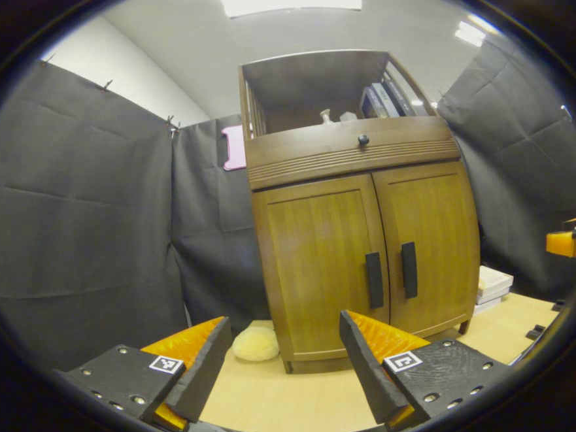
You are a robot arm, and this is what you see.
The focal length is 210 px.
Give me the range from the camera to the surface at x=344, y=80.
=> roughly 29.9 in
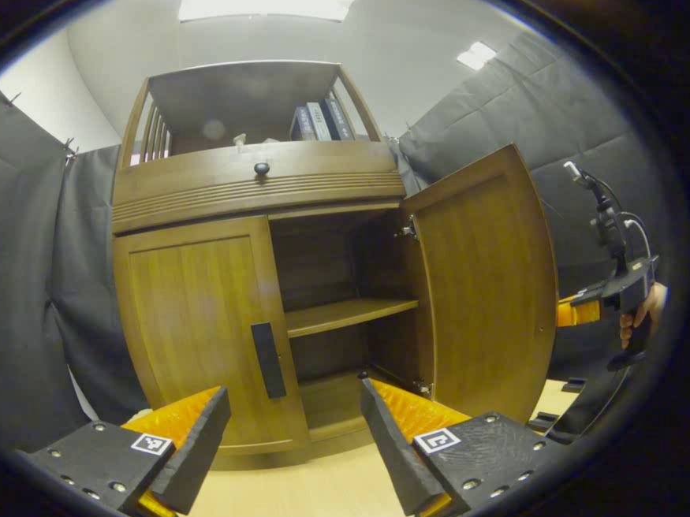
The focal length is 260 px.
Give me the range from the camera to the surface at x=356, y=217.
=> roughly 22.7 in
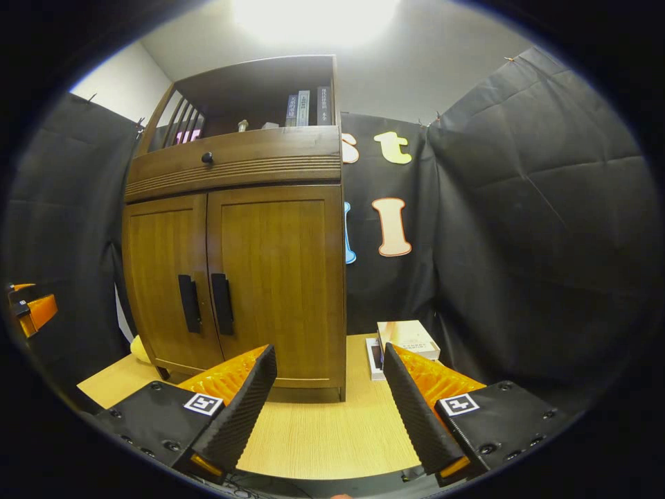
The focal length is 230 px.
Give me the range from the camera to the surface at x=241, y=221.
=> roughly 15.8 in
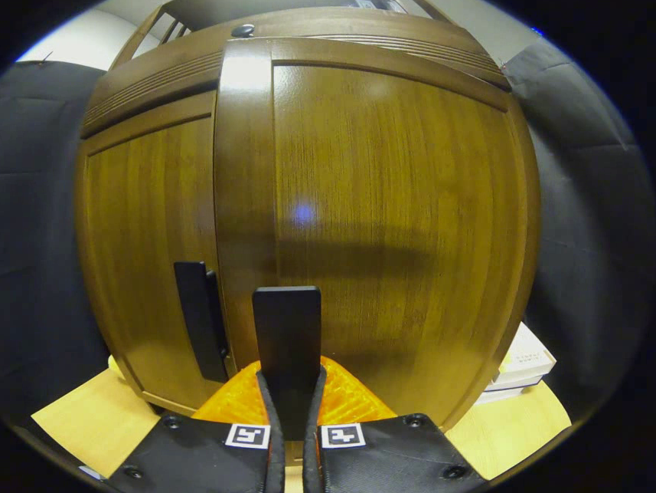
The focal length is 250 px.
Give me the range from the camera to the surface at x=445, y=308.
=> roughly 6.0 in
